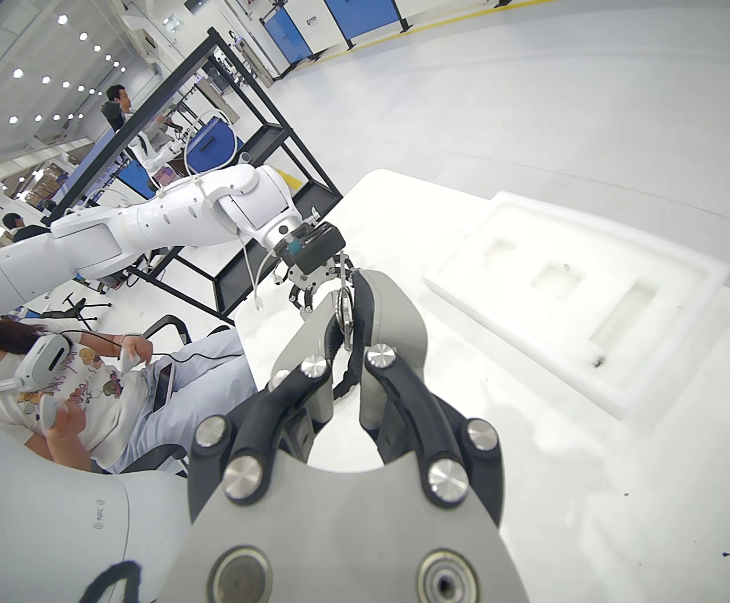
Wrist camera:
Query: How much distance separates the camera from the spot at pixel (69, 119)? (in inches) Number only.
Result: 175.5
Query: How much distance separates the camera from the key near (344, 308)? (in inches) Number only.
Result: 4.5
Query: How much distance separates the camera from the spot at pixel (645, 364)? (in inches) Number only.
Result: 10.2
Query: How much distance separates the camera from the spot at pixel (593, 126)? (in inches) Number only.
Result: 43.2
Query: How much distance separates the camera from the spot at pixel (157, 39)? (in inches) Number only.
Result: 170.5
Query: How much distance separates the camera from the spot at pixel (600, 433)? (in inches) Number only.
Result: 10.9
